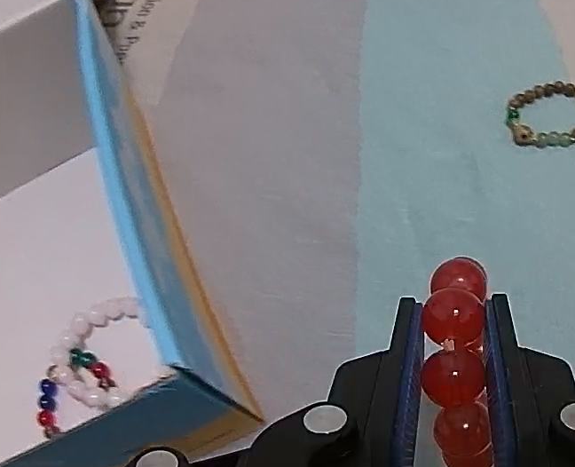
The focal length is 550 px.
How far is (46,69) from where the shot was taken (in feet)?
1.021

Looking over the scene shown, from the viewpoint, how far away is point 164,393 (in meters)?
0.176

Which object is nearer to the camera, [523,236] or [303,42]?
[523,236]

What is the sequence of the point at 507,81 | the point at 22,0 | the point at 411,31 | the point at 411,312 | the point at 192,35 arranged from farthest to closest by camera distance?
the point at 22,0 → the point at 192,35 → the point at 411,31 → the point at 507,81 → the point at 411,312

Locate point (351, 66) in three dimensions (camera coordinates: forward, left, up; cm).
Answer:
(37.0, -4.2, 11.7)

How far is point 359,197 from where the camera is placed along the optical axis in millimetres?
318

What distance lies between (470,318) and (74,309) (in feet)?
0.890

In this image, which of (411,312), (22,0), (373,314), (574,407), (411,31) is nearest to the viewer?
(574,407)

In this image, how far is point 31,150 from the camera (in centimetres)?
35.4

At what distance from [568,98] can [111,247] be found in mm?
314

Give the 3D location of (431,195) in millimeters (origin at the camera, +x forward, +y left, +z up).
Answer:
(310, -84, 22)

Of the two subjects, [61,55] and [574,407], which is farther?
[61,55]

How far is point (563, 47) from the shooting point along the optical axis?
0.347 meters

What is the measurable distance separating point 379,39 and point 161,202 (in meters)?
0.199

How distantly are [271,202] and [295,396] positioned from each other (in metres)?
0.115

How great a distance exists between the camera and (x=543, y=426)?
0.236ft

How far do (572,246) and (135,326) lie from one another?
0.255 m

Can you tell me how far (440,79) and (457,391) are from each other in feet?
0.936

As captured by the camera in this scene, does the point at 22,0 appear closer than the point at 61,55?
No

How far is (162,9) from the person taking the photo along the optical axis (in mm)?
444

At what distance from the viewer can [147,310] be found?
18.2cm

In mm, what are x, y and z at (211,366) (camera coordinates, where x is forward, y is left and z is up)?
(215, 32, -53)

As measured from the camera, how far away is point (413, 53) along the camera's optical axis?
14.41 inches
